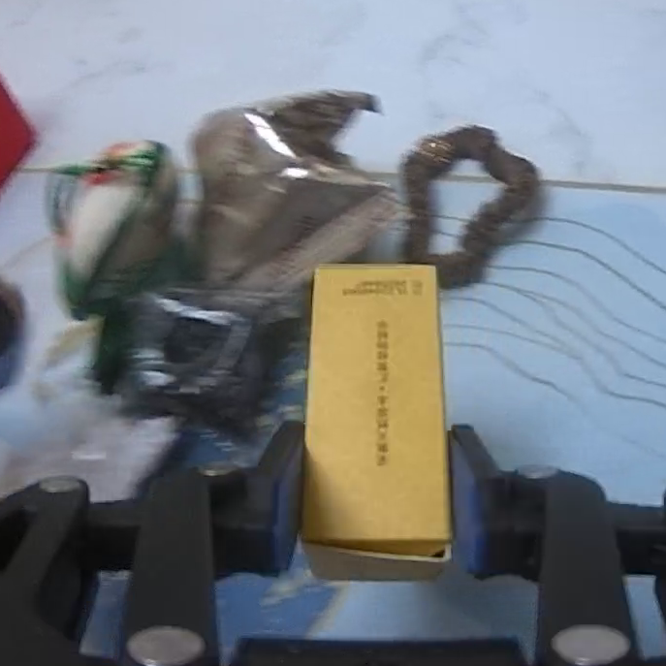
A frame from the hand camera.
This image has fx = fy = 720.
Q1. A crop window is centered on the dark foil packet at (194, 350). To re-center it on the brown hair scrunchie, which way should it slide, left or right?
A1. right

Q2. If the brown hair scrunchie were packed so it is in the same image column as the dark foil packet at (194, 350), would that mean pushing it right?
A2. no

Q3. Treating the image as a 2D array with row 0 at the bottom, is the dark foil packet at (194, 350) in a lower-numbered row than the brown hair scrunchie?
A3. yes

